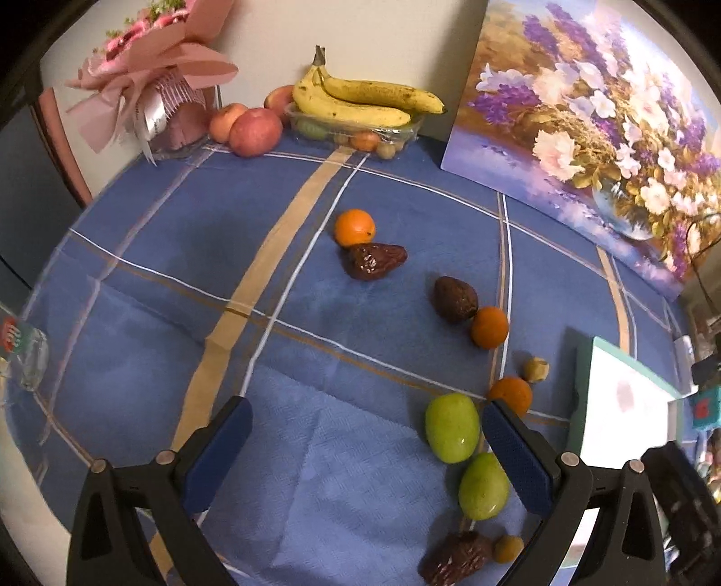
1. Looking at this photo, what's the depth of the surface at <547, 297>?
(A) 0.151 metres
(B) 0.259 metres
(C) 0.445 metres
B
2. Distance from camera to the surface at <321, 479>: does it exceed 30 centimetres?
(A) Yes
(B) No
B
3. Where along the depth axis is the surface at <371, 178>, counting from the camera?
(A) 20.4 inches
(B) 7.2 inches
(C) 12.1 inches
C
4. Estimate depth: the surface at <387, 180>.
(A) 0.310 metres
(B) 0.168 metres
A
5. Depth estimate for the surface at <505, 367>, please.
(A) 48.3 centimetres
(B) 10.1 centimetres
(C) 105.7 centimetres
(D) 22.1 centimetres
D
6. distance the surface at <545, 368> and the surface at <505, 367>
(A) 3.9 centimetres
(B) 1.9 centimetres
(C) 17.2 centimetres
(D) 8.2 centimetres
A
